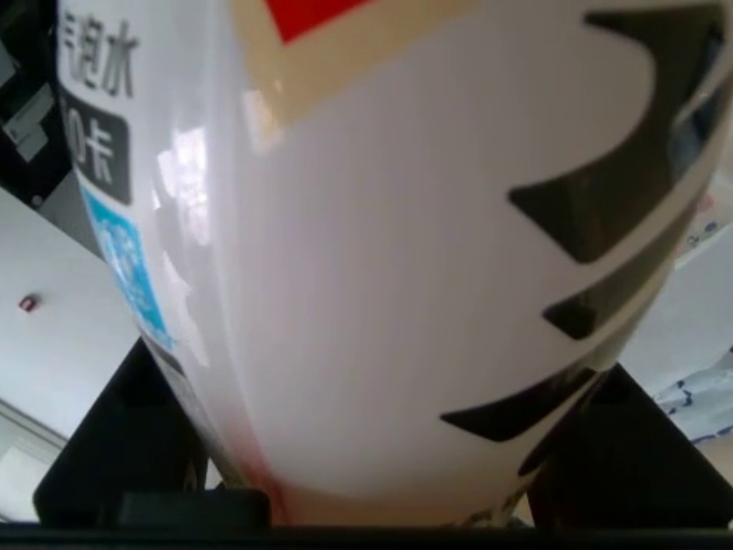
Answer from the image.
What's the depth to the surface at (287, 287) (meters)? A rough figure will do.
Roughly 0.05 meters from the viewpoint.
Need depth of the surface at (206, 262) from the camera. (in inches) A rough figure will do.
Roughly 2 inches.
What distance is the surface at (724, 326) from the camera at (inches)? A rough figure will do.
9 inches or so.
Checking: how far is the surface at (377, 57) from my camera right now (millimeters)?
42 millimeters or so.
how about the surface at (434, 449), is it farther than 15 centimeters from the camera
nope
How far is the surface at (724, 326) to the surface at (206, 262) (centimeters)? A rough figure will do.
Straight line: 26 centimeters.
